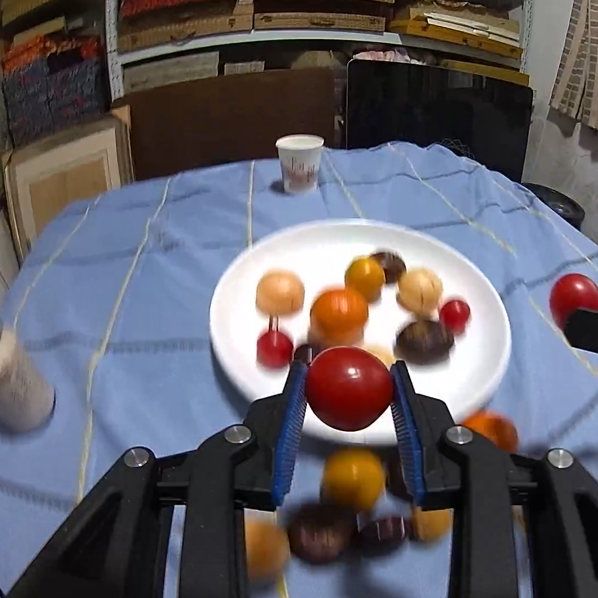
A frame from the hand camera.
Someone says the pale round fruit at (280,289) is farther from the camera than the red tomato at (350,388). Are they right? yes
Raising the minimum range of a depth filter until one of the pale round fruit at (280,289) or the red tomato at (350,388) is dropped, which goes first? the red tomato
